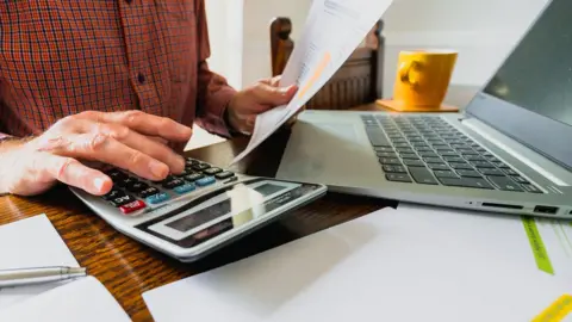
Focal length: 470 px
Does the yellow mug at (x=423, y=78) measure less than 3.7 cm from side to side?
a) Yes b) No

b) No

What's the depth of the laptop keyboard at (x=437, y=154) in this frame?
a) 14.3 cm b) 24.4 cm c) 71.3 cm d) 41.7 cm

d) 41.7 cm

closer one? the shirt cuff at (x=218, y=112) / the calculator keypad at (x=163, y=189)
a) the shirt cuff b) the calculator keypad

b) the calculator keypad

Which would the camera see as farther away: the yellow mug at (x=423, y=78) or the calculator at (x=196, y=208)?
a) the calculator b) the yellow mug

b) the yellow mug

